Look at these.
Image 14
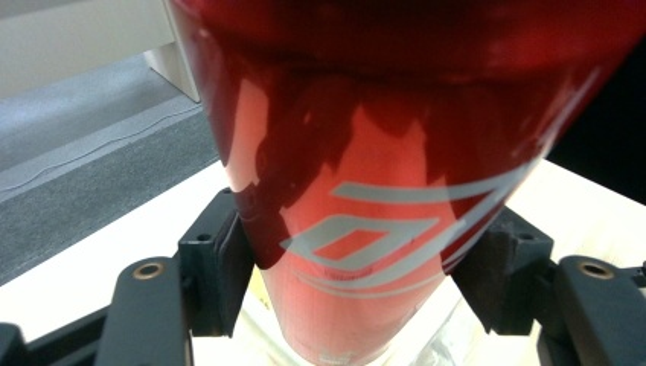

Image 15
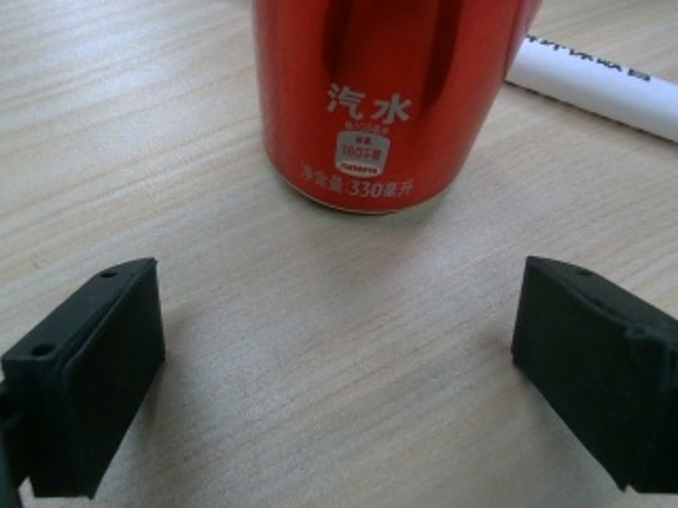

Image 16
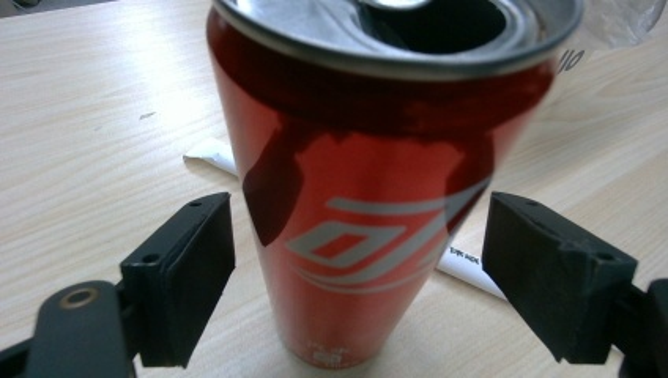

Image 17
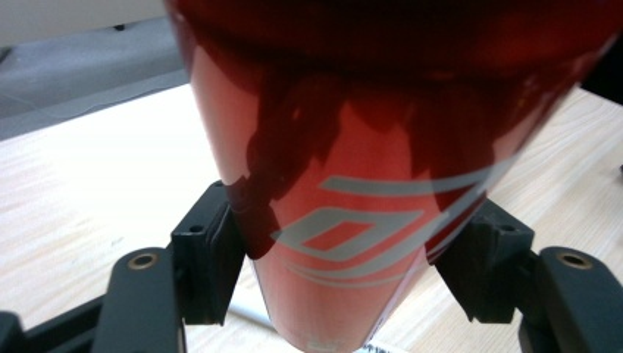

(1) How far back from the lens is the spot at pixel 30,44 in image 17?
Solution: 1827 mm.
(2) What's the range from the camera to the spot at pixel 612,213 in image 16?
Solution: 215 mm.
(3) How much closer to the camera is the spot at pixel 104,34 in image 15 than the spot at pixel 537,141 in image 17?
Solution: 233 mm.
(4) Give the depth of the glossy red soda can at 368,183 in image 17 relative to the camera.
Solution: 48 mm.
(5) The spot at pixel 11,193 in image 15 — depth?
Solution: 118 mm.
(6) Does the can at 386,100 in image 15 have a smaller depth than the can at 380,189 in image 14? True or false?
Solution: False.
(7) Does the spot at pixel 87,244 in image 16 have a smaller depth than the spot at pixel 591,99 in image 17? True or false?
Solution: True.
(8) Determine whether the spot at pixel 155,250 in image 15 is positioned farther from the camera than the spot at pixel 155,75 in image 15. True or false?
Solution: False.
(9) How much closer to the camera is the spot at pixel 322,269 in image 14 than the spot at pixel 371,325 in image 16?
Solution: 48 mm.
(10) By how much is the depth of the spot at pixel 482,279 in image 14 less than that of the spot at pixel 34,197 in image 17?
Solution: 219 mm.
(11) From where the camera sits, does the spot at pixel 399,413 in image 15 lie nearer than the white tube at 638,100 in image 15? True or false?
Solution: True.
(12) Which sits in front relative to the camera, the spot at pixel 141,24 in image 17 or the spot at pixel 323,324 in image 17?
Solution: The spot at pixel 323,324 in image 17.
